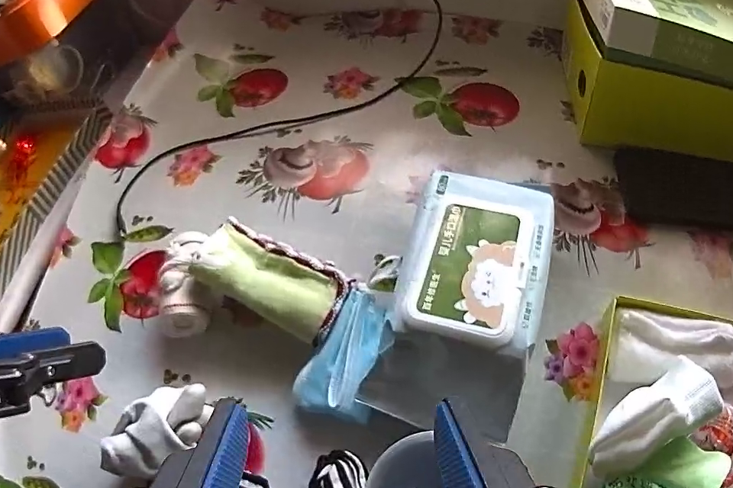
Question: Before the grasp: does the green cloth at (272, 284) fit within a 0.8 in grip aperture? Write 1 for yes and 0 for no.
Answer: 0

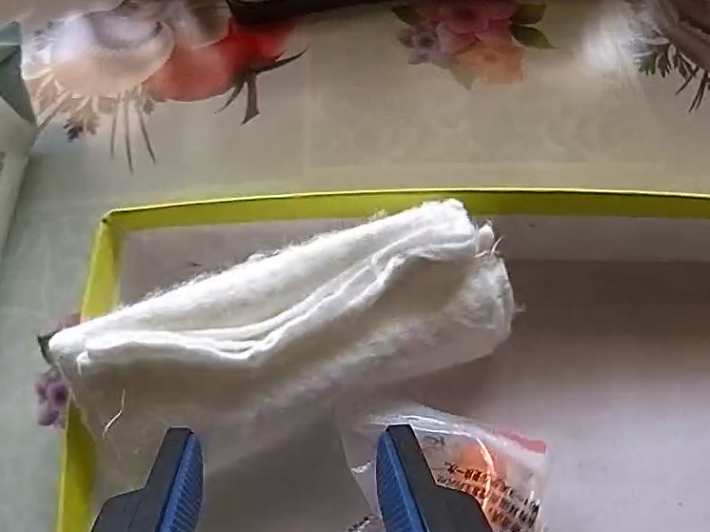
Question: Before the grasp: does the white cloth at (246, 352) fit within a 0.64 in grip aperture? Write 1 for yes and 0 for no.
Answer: 0

